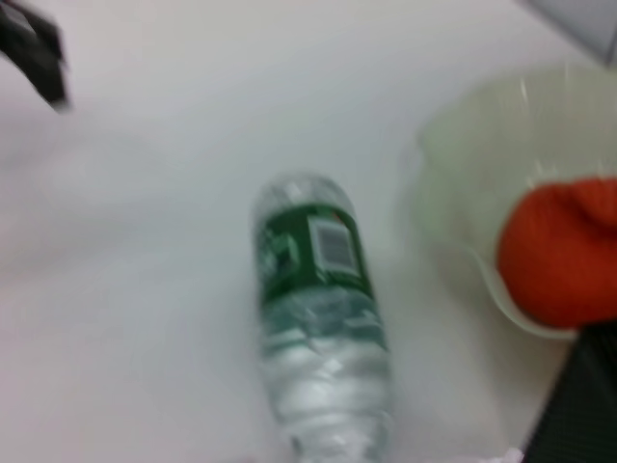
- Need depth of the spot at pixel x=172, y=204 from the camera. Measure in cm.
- The spot at pixel x=172, y=204 sits about 39.0cm away.
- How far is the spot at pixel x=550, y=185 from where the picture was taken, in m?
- Somewhere near 0.300m.
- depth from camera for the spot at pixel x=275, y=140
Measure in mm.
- That's 430mm.
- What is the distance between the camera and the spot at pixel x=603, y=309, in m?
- The depth is 0.271m.
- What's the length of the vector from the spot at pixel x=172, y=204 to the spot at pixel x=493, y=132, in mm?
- Roughly 212mm in a straight line.
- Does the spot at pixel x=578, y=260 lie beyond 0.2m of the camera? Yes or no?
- Yes
